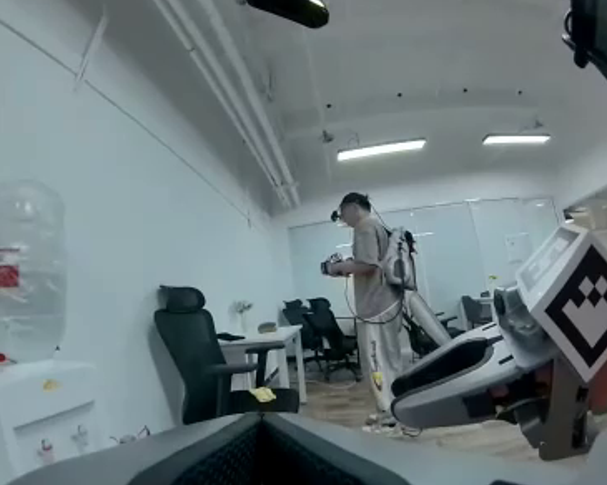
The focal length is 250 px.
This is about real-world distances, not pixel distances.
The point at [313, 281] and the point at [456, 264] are 2.4 m apart.
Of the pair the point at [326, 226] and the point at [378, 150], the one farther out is the point at [326, 226].
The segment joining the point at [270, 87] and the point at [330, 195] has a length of 2.2 m.
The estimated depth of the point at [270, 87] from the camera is 2.9 m.
